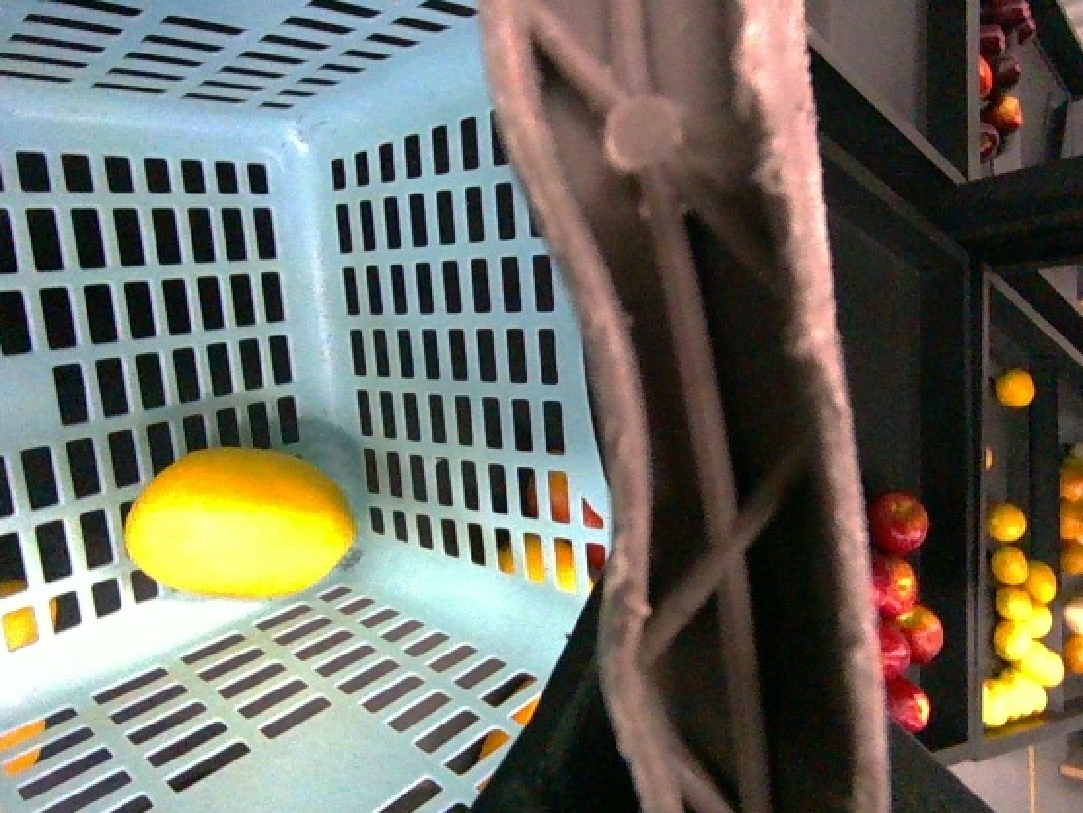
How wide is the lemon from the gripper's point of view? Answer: 5.4 cm
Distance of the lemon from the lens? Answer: 26.5 cm
